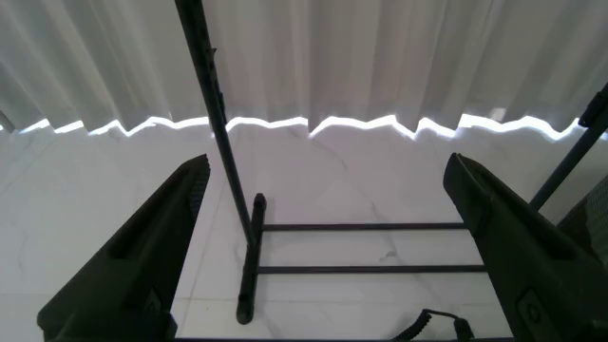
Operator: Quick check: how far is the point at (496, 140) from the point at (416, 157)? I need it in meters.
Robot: 0.4 meters
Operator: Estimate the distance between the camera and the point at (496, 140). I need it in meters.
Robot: 1.3 meters
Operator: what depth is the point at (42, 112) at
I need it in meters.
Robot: 1.3 meters
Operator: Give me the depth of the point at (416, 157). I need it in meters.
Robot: 1.2 meters
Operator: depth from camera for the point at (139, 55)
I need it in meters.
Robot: 1.2 meters
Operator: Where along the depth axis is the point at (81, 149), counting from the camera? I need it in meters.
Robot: 1.3 meters
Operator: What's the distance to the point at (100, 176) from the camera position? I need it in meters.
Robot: 1.2 meters
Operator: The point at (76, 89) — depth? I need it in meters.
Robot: 1.2 meters
